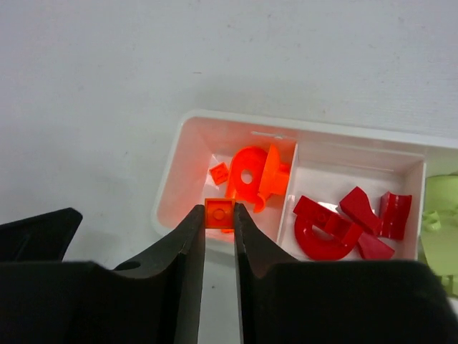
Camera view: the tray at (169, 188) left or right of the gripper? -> Hmm, left.
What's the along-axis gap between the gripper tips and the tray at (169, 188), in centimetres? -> Around 4.7 centimetres to go.
